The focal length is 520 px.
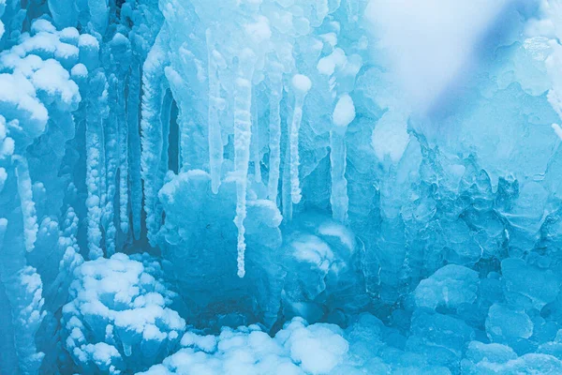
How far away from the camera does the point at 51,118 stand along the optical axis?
102 inches

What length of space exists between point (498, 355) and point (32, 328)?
2.36m

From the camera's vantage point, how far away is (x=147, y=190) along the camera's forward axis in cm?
332

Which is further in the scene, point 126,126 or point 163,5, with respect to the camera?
point 126,126

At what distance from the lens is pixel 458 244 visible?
3.28m

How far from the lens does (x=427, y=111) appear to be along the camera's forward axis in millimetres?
2992

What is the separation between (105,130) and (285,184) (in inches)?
45.4

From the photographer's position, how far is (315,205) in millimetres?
3400

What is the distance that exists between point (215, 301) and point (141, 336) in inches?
31.5

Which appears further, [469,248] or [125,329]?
[469,248]

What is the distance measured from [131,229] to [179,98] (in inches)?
45.2

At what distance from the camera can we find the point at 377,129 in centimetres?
298

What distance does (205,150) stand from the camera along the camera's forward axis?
3021 millimetres

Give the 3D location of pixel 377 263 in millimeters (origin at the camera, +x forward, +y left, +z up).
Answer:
(3385, -635, -500)

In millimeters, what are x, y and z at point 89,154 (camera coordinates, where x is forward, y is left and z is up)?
(2975, 1103, 191)

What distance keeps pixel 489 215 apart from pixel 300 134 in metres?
1.28

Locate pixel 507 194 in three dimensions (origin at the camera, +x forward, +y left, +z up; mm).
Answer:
(3094, -1355, -42)

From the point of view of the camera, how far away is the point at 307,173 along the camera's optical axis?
3.18 metres

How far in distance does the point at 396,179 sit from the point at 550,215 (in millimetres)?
954

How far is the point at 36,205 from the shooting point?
2.62 m

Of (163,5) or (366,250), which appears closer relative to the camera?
(163,5)
